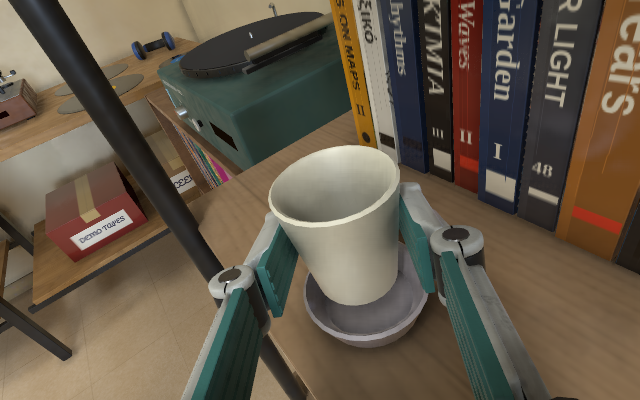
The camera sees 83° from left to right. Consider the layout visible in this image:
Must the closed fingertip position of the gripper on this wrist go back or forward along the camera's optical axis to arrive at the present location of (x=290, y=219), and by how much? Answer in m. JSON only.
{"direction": "back", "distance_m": 0.026}

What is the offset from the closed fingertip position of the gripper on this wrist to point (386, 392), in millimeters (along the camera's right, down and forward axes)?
(20, 77, 3)

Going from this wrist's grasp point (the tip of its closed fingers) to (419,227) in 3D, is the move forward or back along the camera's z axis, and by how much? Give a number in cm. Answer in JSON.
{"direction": "back", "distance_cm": 3.8}

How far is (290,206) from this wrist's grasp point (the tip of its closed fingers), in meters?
0.030

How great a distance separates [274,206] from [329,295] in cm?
5.9

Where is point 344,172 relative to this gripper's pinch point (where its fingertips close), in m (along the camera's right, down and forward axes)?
(0.001, -0.030, 0.017)

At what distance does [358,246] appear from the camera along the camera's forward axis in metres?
0.149

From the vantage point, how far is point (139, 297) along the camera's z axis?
62.40 inches

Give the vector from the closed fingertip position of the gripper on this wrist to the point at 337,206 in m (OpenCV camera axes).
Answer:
(-0.002, -0.012, 0.027)

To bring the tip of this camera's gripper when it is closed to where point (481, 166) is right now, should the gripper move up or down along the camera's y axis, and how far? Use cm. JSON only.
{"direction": "up", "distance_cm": 3.8}

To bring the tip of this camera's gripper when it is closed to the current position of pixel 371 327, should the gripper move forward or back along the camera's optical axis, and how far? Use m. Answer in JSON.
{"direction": "forward", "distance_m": 0.026}

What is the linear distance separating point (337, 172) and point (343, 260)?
2.09 inches

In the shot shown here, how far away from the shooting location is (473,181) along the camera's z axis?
25.7cm

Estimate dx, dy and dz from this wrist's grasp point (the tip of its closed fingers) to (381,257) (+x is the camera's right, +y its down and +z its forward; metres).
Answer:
(0.016, 0.010, -0.011)

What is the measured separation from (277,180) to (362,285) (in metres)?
0.064

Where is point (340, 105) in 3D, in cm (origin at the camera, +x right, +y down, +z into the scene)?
(3.3, -15.0, 57.2)

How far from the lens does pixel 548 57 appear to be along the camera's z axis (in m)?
0.168

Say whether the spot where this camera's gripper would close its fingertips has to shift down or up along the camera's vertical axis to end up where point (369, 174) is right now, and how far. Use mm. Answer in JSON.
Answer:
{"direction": "up", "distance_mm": 29}

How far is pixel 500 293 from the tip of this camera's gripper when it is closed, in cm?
9.9

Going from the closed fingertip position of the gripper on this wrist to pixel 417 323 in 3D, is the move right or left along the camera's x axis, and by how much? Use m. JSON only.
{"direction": "right", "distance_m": 0.042}
